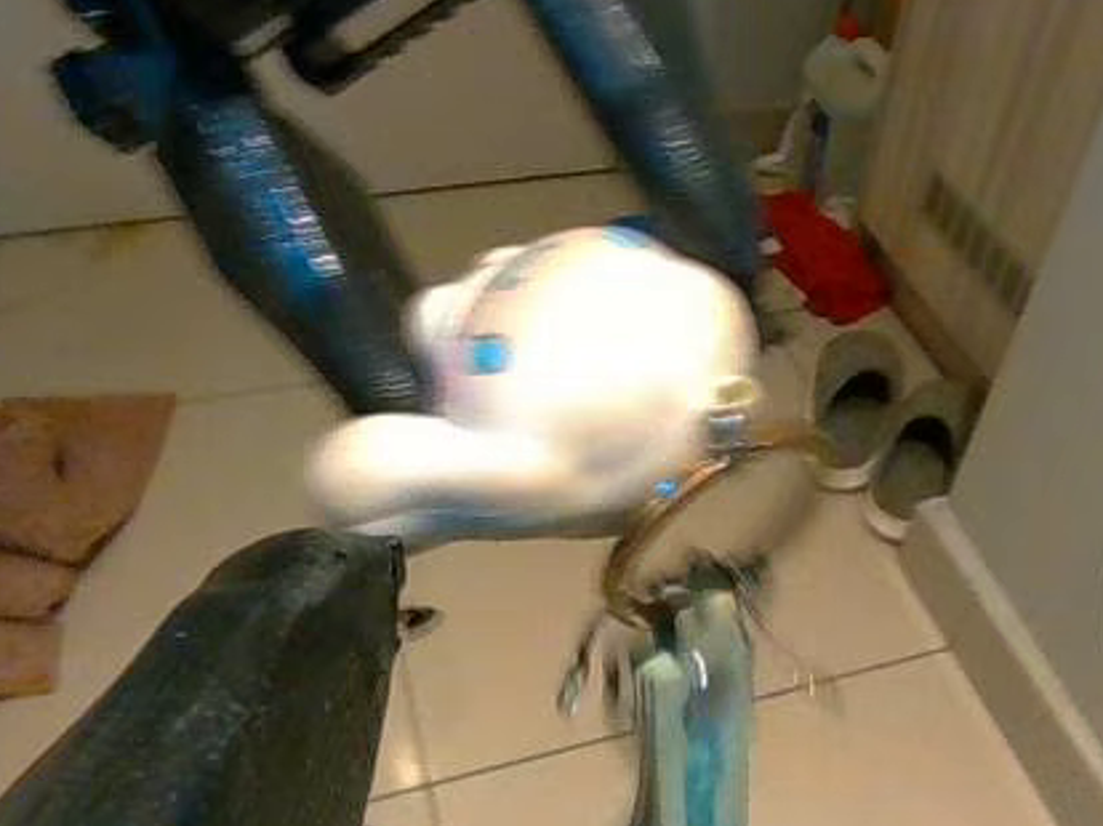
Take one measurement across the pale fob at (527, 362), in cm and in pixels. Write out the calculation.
Real size ≈ 2.9 cm
Edge pixels: (519, 250), (541, 534)
Apparent size = √((541 - 519)² + (534 - 250)²) = 285 px
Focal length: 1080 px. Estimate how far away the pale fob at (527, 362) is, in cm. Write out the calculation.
Depth = focal length × real size / apparent size = 1080 × 2.9 / 285 = 11.0 cm
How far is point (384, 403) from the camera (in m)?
0.119
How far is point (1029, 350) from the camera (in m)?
0.878
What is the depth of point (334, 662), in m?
0.086
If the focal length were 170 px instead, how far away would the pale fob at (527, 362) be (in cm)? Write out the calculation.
Depth = focal length × real size / apparent size = 170 × 2.9 / 285 = 1.7 cm
